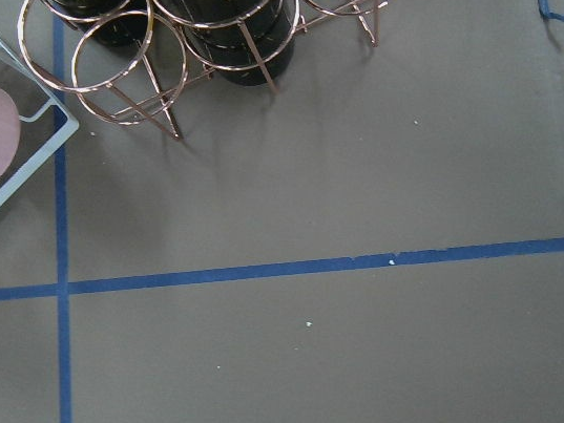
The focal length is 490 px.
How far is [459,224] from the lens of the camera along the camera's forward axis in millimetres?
359

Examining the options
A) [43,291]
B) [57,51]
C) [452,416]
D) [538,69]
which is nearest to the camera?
[452,416]

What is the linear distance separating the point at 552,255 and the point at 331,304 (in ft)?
0.537

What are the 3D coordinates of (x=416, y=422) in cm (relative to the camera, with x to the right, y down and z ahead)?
(9.6, 15.0, 34.2)

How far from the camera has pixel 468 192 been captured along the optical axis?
0.361 meters

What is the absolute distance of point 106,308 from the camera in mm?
390

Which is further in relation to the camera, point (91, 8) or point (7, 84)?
point (7, 84)

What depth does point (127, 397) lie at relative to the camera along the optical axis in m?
0.376

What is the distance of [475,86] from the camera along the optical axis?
37.3 centimetres

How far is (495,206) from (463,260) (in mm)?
47

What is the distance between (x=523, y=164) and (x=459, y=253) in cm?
8.2

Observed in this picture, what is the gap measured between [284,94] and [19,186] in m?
0.234

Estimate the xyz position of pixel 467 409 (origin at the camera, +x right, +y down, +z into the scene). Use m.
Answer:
(0.131, 0.140, 0.338)

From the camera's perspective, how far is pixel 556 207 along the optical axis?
35.0cm

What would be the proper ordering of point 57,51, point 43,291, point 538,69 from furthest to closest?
1. point 57,51
2. point 43,291
3. point 538,69

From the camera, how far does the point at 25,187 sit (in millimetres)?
417

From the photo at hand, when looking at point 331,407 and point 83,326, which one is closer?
point 331,407

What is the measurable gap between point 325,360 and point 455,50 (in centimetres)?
25.8

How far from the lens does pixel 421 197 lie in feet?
1.201

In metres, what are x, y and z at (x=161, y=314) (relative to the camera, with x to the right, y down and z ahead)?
(-0.094, 0.080, 0.383)

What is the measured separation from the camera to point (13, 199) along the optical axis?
0.417m

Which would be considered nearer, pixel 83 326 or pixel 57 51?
pixel 83 326

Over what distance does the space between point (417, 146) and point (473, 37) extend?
9.8 centimetres
